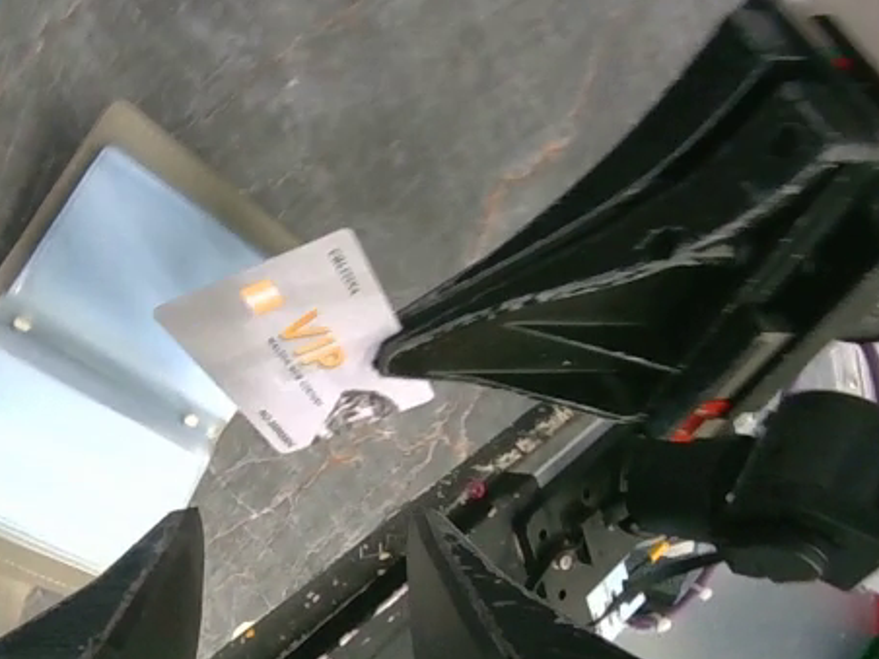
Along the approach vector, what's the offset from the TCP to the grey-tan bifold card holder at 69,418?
About 10.5 centimetres, forward only.
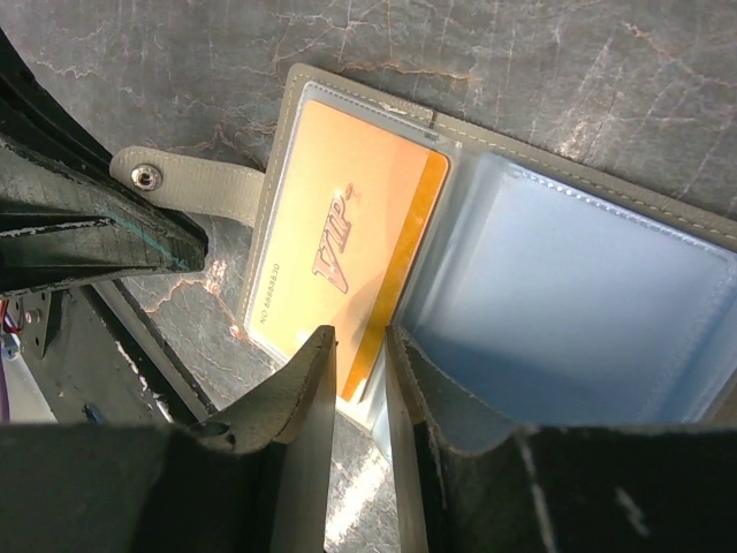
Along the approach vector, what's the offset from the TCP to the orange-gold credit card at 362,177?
About 3.6 centimetres, forward only.
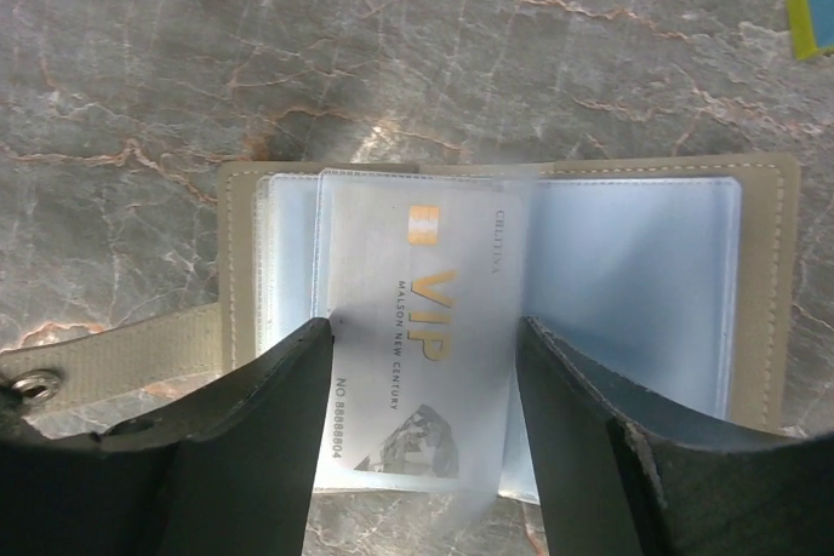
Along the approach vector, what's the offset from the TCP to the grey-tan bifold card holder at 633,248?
About 1.1 centimetres, forward only.
